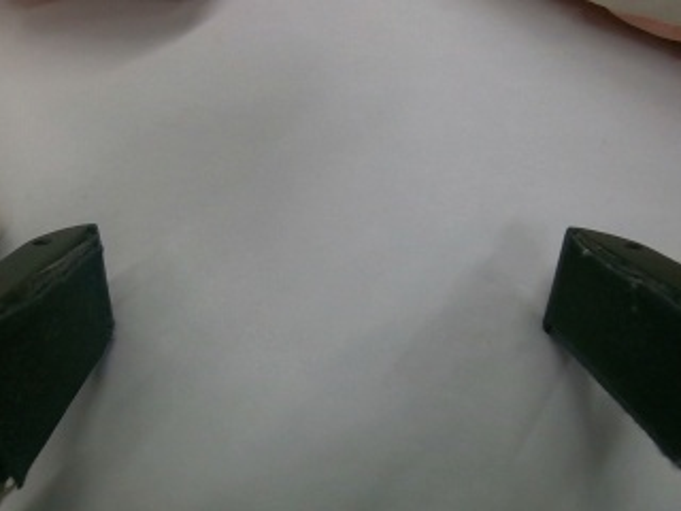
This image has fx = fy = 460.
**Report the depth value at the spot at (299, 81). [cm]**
12 cm.

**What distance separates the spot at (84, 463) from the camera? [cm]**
8 cm.

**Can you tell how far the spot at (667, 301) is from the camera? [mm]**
68 mm.

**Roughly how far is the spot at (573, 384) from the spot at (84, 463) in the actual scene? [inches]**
4 in.

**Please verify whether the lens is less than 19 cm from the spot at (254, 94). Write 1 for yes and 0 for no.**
1

